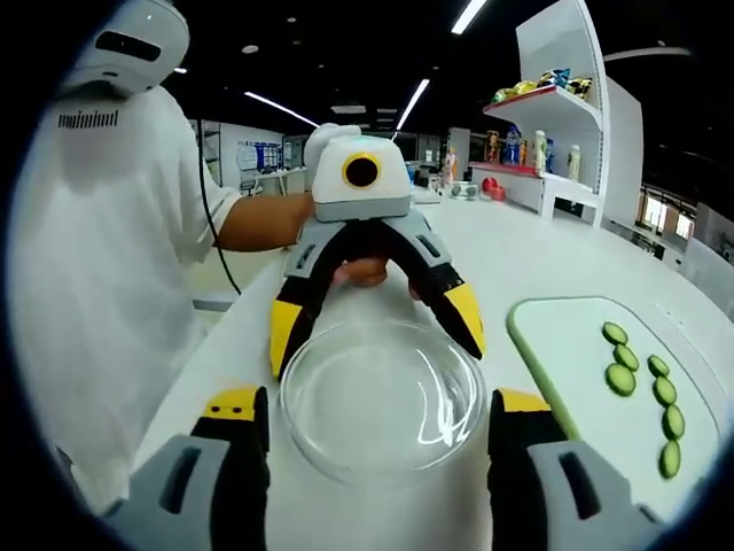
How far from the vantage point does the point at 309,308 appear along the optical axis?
0.149 meters

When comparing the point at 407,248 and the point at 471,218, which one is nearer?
the point at 407,248

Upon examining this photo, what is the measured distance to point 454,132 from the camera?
5.861 m

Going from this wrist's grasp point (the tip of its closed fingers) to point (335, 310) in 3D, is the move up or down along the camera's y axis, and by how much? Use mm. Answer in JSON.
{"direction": "up", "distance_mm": 26}

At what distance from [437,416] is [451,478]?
0.038m

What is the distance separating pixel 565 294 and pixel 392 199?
0.763ft

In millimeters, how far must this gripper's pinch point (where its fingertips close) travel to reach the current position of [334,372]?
44

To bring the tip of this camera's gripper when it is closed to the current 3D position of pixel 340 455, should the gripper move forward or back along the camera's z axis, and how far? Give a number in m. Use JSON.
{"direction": "back", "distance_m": 0.036}

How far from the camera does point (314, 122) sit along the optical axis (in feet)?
18.360

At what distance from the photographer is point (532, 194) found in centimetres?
76.1

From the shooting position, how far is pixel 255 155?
536.2cm

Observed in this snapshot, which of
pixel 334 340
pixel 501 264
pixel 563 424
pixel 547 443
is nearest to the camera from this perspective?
pixel 547 443

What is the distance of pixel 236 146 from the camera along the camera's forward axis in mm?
4593

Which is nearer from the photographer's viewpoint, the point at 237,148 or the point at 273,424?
the point at 273,424

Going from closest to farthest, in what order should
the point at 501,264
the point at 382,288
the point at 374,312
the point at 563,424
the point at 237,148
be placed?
1. the point at 563,424
2. the point at 374,312
3. the point at 382,288
4. the point at 501,264
5. the point at 237,148

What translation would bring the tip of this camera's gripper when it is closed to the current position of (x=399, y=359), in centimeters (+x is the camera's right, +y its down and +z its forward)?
(0.1, 0.0, 2.5)

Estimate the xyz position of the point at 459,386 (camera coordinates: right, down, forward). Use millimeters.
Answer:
(47, 67, 131)

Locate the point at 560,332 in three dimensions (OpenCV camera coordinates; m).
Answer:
(0.153, 0.048, 0.162)

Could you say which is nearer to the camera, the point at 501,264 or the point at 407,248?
the point at 407,248

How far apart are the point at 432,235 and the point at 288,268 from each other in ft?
0.369

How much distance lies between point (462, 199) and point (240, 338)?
0.901 m

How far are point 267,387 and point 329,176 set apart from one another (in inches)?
5.89

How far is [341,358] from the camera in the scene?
0.152 metres

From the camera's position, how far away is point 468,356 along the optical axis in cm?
14.2

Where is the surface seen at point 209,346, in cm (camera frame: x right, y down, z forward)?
(-13.5, 5.4, 14.8)

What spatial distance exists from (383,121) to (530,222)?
6651mm

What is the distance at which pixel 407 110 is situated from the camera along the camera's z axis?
5176 mm
